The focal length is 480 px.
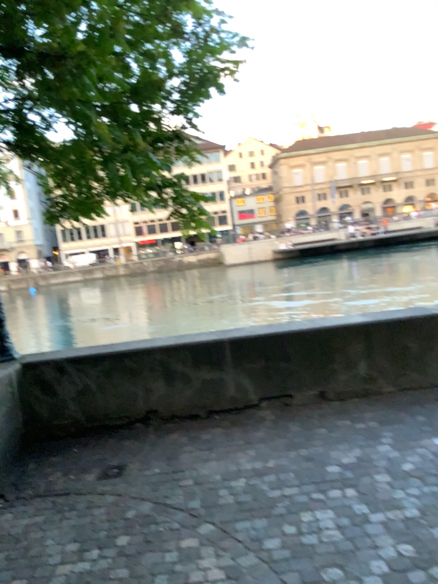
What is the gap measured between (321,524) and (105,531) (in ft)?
4.14

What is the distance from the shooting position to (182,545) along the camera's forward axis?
259cm

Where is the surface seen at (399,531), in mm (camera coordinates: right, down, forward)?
(914, 1240, 2430)

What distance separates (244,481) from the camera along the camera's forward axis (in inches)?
126

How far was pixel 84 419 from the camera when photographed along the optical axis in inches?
179

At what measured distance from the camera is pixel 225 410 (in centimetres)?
449

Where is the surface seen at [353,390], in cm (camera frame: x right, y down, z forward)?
(124, 96, 441)

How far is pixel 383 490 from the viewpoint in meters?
2.83

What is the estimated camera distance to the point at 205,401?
448cm

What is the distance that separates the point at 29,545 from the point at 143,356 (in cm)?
190

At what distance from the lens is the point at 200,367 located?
14.6 feet

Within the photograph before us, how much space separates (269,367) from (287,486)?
1460 mm

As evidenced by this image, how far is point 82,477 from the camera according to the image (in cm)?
367

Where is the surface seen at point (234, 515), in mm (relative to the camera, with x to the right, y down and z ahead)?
(98, 1334, 2795)

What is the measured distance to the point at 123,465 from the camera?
12.3ft

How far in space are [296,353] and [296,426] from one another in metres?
0.67

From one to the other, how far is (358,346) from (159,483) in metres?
2.12
